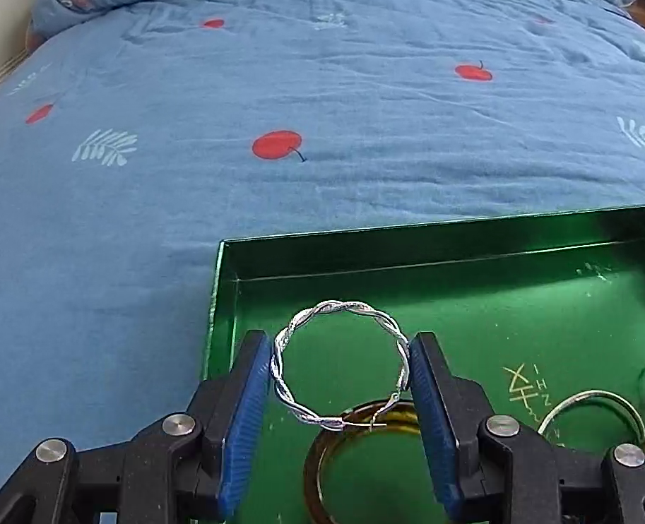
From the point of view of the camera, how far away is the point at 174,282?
263 millimetres

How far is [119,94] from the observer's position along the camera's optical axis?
0.47 metres

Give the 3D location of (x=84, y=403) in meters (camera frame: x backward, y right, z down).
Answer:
(-0.209, -0.133, 0.081)

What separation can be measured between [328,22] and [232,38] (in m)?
0.15

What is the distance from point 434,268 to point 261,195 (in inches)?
5.38

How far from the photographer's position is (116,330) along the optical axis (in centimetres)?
24.1

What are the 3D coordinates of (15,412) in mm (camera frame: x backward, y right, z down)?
(-204, -185, 94)

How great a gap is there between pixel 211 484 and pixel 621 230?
11.40 inches

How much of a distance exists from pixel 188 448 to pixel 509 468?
2.25 inches

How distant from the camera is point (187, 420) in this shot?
0.08 metres

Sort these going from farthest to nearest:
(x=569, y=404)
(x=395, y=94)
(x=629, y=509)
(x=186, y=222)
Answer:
(x=395, y=94), (x=186, y=222), (x=569, y=404), (x=629, y=509)

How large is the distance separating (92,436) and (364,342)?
15.6 cm

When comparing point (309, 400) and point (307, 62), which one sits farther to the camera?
point (307, 62)

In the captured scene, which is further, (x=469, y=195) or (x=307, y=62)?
(x=307, y=62)

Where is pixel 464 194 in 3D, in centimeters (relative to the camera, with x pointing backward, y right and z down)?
(-30.1, 10.3, -4.8)

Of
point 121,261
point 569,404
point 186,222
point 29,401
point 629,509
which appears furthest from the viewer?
point 186,222

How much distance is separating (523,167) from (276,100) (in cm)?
24.6

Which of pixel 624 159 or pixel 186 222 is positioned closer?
pixel 186 222

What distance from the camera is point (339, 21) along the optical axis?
1.912ft

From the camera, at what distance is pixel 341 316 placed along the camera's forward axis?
0.24 meters

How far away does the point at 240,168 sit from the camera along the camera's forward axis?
339 millimetres

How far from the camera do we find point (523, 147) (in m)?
0.34

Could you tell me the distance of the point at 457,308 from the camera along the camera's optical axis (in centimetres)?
23.4
